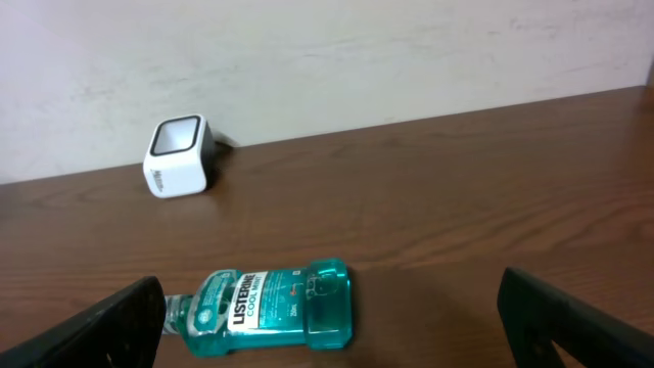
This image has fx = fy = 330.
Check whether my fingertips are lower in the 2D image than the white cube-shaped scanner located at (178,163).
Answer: Yep.
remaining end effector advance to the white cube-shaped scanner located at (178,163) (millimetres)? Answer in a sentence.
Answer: The axial distance from the jaws to the white cube-shaped scanner located at (178,163) is 363 millimetres.
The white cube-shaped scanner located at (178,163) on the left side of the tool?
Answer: yep
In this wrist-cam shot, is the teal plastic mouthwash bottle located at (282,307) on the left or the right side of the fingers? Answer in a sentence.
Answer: In this image, the teal plastic mouthwash bottle located at (282,307) sits on the gripper's left.
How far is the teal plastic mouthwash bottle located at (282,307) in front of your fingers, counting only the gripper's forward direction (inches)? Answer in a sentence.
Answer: The along-axis distance from the fingertips to the teal plastic mouthwash bottle located at (282,307) works out to 4.6 inches.
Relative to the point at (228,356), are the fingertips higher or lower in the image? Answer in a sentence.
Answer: In the image, the fingertips appear higher than the point at (228,356).
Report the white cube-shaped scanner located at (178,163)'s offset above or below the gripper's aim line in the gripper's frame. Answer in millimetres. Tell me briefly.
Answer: It's 98 millimetres down.
